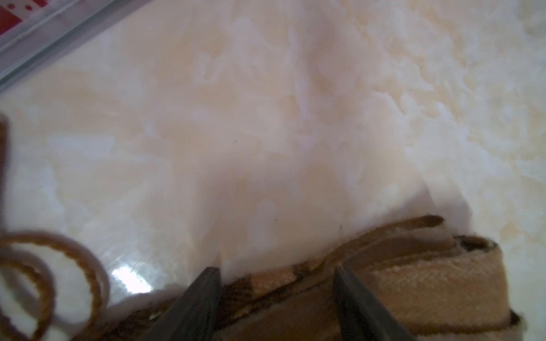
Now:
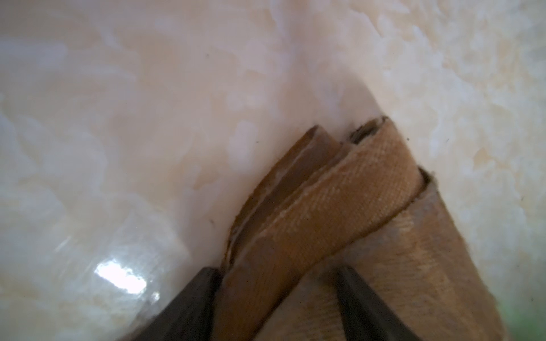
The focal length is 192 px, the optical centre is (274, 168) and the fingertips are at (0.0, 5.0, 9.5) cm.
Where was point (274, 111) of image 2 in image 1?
[295, 191]
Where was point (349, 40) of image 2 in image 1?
[371, 119]
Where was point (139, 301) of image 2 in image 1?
out of view
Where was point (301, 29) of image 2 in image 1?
[325, 112]
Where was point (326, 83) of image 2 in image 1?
[346, 162]
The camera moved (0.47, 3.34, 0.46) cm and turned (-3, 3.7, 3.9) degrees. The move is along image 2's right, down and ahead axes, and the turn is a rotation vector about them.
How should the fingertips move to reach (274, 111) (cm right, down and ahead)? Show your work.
Match in image 1: (295, 191)
Lens distortion: small
Corrected for the turn = (295, 191) rotated by (3, -3.7, -3.9) degrees = (284, 180)
Disparity in y = 180 − 111 = 69 px
Pixels from centre = 180 − 168 = 12 px
Depth = (focal length × move down − pixels from centre × move ahead) ÷ disparity = (192 × 3.34 − 12 × 0.46) ÷ 69 = (641.28 − 5.52) ÷ 69 = 635.76 ÷ 69 = 9.2 cm
Right of the camera = (x − centre x) × depth ÷ focal length = (274 − 274) × 9.2 ÷ 192 = 0.0 cm
Down from the camera = (y − centre y) × depth ÷ focal length = (111 − 168) × 9.2 ÷ 192 = -2.7 cm
Offset = (right, down, depth) − fingertips = (0.0, -2.7, 9.2) − (0.0, 5.0, 9.5) = (0.0, -7.7, -0.3) cm
Between the fingers? no
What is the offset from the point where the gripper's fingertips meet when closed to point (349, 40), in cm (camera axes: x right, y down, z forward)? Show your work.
Match in image 1: (371, 119)
Lens distortion: small
Corrected for the turn = (371, 119) rotated by (3, -3.7, -3.9) degrees = (353, 104)
Disparity in y = 104 − 40 = 64 px
Pixels from centre = 104 − 168 = -64 px
Depth = (focal length × move down − pixels from centre × move ahead) ÷ disparity = (192 × 3.34 − (-64) × 0.46) ÷ 64 = (641.28 − (-29.44)) ÷ 64 = 670.72 ÷ 64 = 10.5 cm
Right of the camera ≈ 4.1 cm
Down from the camera ≈ -6.6 cm
Offset = (right, down, depth) − fingertips = (4.1, -6.6, 10.5) − (0.0, 5.0, 9.5) = (4.1, -11.6, 1.0) cm
Between the fingers? no
